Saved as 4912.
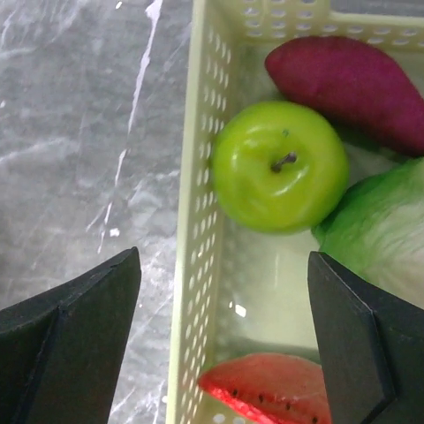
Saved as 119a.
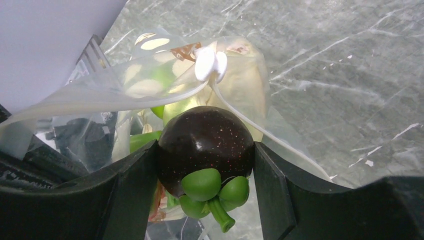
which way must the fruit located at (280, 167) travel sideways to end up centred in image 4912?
left
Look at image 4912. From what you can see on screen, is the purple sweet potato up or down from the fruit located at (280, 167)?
up
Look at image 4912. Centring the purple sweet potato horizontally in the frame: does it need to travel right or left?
left
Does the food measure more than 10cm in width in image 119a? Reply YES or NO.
NO
